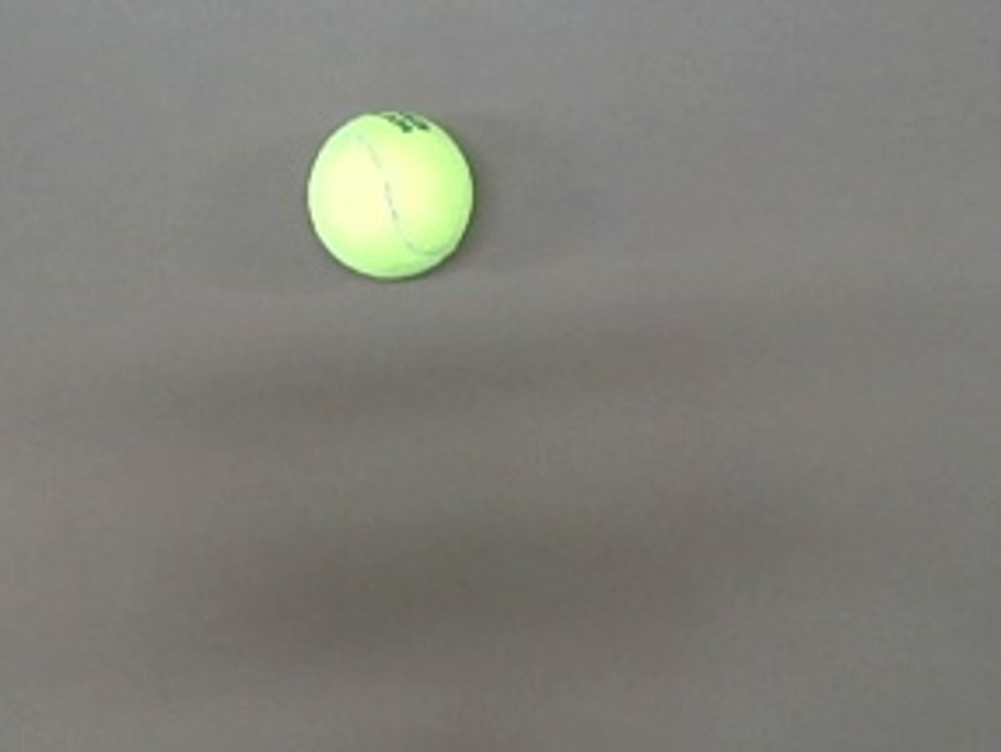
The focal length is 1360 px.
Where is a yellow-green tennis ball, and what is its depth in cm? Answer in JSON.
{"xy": [393, 183], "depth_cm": 52.0}
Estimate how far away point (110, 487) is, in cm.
62.1
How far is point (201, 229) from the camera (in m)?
0.584
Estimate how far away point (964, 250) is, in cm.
57.3
